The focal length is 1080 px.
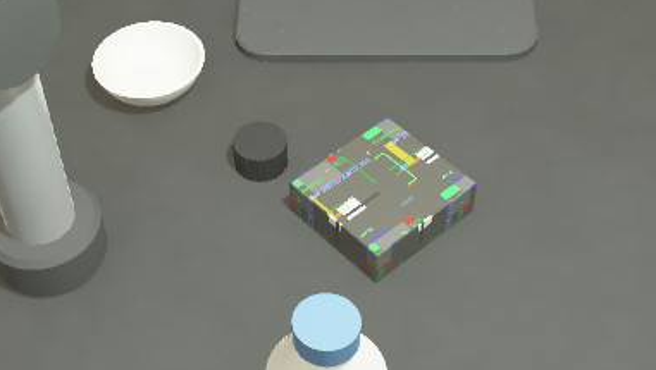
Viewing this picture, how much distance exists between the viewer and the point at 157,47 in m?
0.787

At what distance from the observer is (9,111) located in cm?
55.2

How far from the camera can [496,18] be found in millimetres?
808

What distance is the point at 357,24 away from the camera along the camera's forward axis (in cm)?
80.4
